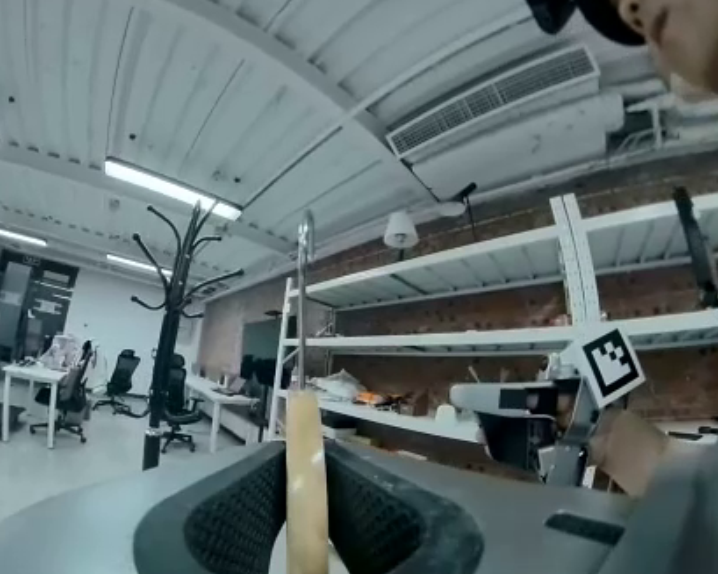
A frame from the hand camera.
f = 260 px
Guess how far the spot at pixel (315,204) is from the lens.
Around 275.8 cm.
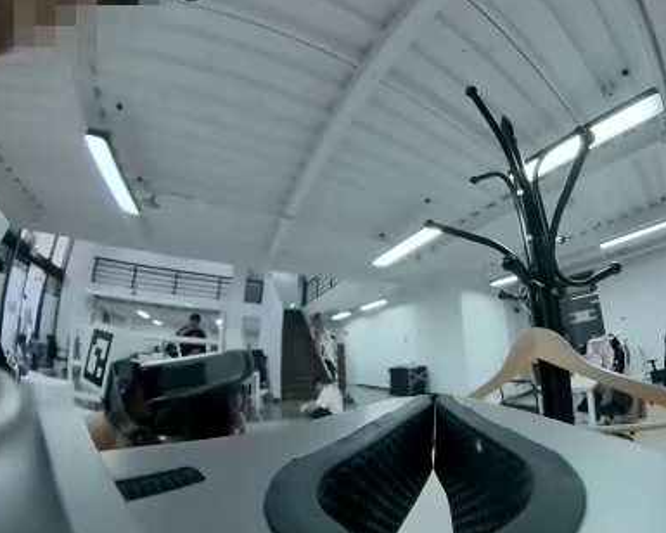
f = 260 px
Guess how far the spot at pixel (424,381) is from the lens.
Around 467.8 cm.
